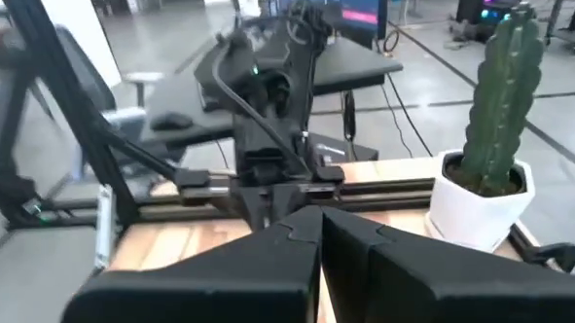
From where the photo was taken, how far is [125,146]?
565 millimetres

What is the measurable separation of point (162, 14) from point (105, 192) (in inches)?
198.46

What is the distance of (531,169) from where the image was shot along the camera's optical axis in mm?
1994

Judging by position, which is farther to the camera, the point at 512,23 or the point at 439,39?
the point at 439,39

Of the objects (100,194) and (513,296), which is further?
(100,194)

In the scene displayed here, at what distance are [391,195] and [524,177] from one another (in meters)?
0.236

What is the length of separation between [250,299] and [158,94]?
120.8 cm

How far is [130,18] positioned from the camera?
186.40 inches

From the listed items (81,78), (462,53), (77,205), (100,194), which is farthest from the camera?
(462,53)

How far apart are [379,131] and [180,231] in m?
2.219

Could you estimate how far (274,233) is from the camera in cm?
7.0

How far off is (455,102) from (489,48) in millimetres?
2850

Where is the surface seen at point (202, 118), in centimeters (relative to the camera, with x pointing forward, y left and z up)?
(92.3, 24.5, 12.5)

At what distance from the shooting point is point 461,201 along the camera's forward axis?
1.523 feet

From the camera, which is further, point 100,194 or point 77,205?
point 77,205

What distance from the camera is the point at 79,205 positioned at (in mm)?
712

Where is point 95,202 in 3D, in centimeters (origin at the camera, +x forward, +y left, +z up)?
(71.6, 43.4, -9.4)

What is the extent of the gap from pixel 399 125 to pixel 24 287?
267.7cm

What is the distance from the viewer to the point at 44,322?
1420mm

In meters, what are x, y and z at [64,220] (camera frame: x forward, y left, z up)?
(0.685, 0.484, -0.128)

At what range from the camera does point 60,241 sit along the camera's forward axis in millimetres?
1844

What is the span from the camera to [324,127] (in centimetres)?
270.1

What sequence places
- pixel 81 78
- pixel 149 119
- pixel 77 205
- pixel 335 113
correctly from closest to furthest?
pixel 77 205 → pixel 149 119 → pixel 81 78 → pixel 335 113
